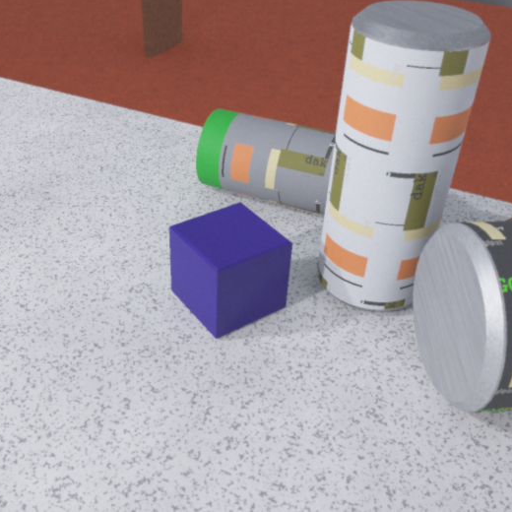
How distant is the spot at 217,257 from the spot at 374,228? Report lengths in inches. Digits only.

3

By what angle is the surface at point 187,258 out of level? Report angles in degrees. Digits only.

90

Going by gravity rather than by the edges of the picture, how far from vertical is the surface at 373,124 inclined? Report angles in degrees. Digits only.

0

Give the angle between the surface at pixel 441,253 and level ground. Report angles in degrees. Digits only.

90

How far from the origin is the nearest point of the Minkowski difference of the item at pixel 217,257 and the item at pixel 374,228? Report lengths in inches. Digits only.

1

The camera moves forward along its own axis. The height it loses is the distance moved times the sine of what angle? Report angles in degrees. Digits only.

37

